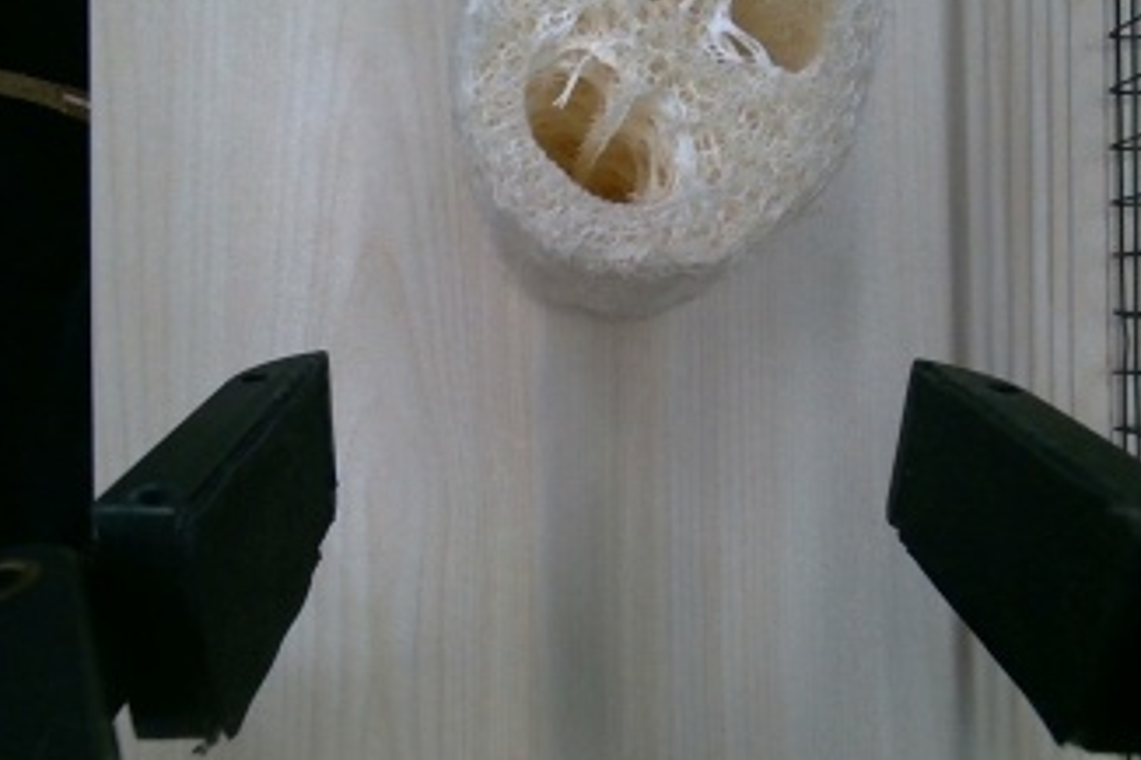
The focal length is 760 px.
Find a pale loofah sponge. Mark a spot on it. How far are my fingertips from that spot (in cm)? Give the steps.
Where the fingertips would meet: at (597, 383), depth ≈ 11.2 cm
Pale loofah sponge: at (666, 50), depth ≈ 10.1 cm
Forward = object depth − fingertip depth = 10.1 − 11.2 = -1.1 cm
Right of the fingertips ≈ 0.8 cm
Down from the fingertips ≈ -4.5 cm
Distance = √(forward² + right² + down²) = √((-1.1)² + 0.8² + (-4.5)²) = 4.7 cm
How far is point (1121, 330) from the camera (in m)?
0.180
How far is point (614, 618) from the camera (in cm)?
18.1
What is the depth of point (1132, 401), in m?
0.180
